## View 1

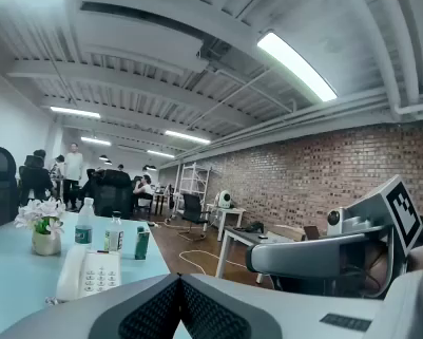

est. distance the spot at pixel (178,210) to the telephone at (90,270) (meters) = 4.87
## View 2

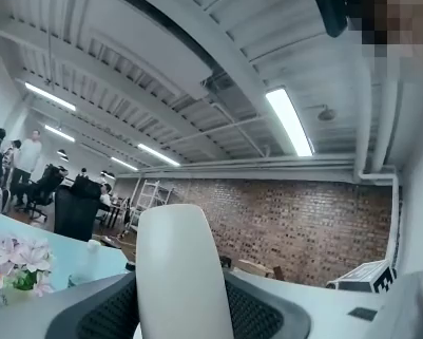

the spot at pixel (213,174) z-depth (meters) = 4.23
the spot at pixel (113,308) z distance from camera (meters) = 0.05
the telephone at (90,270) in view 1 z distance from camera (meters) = 0.29
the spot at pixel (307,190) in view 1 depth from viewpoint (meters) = 2.71
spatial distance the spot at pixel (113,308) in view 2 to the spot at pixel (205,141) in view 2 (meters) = 3.67
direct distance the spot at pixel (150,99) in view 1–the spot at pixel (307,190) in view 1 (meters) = 3.77
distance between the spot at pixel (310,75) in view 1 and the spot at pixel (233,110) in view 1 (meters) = 2.21
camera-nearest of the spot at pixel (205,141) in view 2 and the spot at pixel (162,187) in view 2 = spot at pixel (205,141) in view 2
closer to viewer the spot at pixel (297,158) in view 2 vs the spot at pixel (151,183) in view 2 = spot at pixel (297,158) in view 2
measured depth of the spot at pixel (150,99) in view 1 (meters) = 3.47
